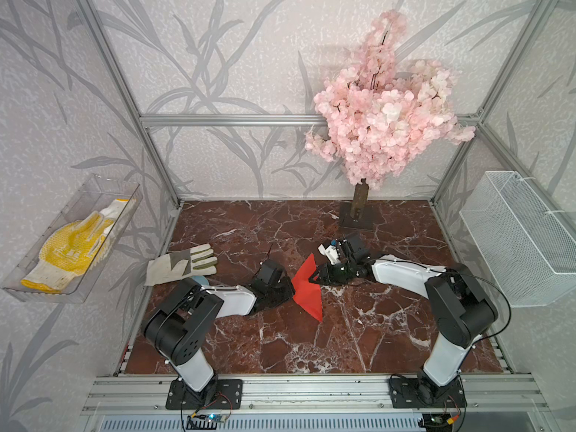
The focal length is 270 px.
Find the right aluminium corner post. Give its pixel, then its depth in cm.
(542, 9), 71.6 cm
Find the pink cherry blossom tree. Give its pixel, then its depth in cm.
(381, 118), 61.0 cm
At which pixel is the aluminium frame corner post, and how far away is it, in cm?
(92, 6), 71.8 cm
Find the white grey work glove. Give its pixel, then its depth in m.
(199, 260), 1.019 m
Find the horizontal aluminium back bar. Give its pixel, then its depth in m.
(149, 121), 0.954 m
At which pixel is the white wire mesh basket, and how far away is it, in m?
(530, 254), 0.635 m
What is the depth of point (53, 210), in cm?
64.7
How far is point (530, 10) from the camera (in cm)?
74.4
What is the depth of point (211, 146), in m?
1.070
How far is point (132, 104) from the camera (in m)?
0.902
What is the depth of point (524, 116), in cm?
80.6
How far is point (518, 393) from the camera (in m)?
0.765
